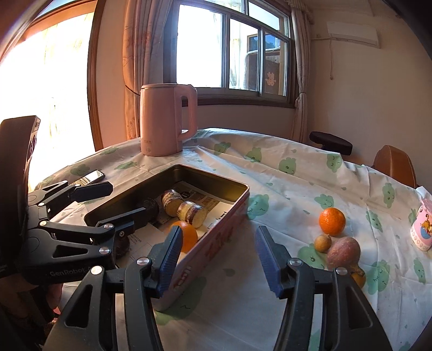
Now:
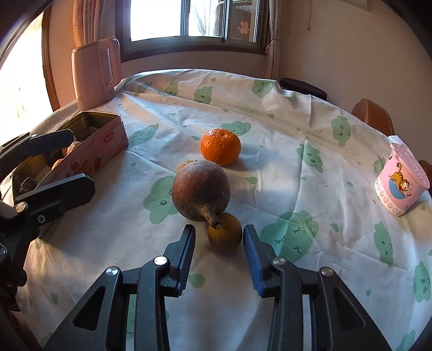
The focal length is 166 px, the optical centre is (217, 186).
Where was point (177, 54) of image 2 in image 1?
[219, 107]
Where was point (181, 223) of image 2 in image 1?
hidden
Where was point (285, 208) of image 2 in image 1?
[373, 260]
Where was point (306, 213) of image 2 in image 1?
[384, 260]
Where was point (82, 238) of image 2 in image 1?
[246, 309]
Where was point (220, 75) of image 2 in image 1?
[298, 147]
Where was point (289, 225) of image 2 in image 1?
[377, 270]
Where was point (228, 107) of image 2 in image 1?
[311, 180]
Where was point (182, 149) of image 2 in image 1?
[302, 223]
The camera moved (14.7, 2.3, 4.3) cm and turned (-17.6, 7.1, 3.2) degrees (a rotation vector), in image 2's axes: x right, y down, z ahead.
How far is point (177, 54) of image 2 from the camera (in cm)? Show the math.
Match in image 1: (219, 107)
Lens distortion: too large to triangulate
Depth by eye ≈ 101.1 cm
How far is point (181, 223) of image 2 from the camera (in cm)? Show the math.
Match in image 1: hidden, so can't triangulate
Depth by eye ≈ 13.8 cm
